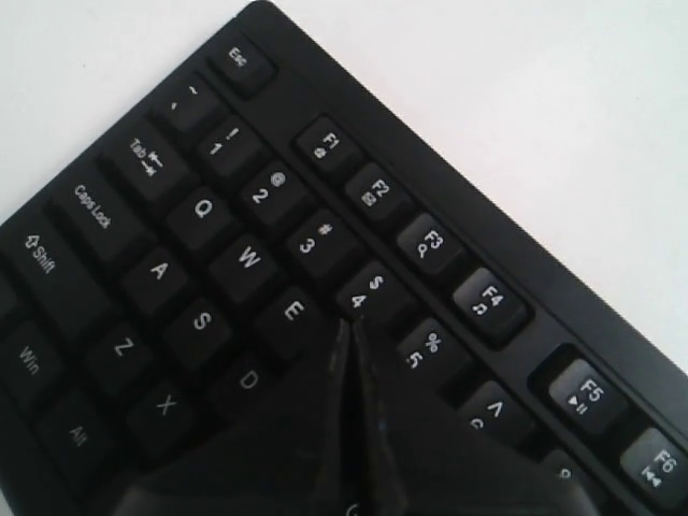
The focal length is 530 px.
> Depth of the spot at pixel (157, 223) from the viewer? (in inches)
5.6 inches
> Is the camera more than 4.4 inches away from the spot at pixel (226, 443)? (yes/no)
No
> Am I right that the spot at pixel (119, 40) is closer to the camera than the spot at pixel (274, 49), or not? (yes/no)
No
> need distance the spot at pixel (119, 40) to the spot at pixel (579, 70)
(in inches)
6.0 inches
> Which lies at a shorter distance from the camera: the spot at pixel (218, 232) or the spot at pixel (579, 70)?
The spot at pixel (218, 232)
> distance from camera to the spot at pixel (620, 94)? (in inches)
6.3 inches
